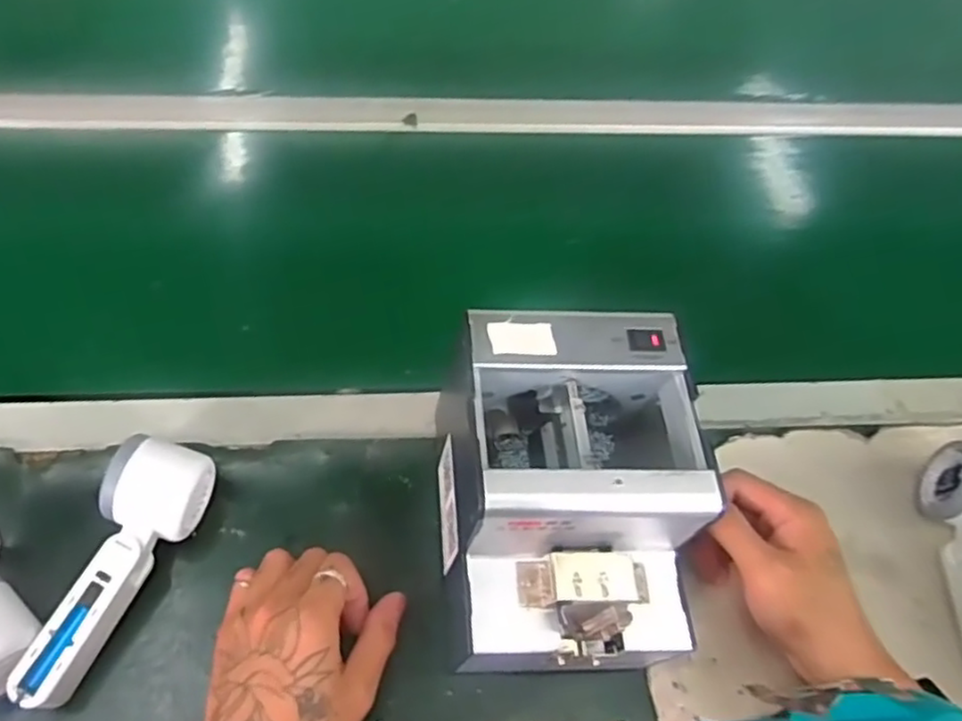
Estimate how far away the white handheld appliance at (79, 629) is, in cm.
43.4
